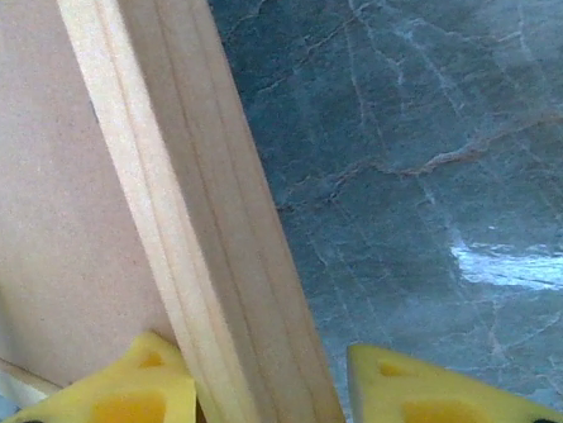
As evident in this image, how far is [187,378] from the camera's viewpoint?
0.250 feet

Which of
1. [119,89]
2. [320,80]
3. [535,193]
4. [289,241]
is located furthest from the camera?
[289,241]

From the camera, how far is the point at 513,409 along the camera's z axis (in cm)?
6.7

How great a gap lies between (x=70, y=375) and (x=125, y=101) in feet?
0.412

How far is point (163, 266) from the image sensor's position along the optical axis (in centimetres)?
7.4

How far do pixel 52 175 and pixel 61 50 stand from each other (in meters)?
0.037

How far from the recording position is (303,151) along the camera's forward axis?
14.4 cm

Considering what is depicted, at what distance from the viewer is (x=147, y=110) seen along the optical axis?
0.066 metres

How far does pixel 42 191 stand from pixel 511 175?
12.2 cm

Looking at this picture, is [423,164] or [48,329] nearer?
[423,164]

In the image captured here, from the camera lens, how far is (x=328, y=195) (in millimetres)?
145

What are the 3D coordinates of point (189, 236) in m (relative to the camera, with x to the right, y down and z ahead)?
(-0.013, 0.003, 0.068)

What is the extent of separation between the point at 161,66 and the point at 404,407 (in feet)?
0.189

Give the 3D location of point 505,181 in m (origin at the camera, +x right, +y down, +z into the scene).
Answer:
(0.052, -0.007, 0.113)

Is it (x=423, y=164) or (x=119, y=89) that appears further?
(x=423, y=164)

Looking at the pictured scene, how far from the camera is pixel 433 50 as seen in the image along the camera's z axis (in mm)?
110

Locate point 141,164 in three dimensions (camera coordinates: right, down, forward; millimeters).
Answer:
(-20, -7, 70)

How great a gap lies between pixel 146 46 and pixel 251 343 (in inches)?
1.74

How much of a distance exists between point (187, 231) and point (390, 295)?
0.303ft

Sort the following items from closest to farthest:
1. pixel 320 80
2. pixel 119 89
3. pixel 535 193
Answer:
pixel 119 89 → pixel 535 193 → pixel 320 80

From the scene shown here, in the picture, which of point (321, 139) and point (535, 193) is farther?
point (321, 139)

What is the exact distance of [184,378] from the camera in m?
0.077

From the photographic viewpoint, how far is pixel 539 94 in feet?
0.331
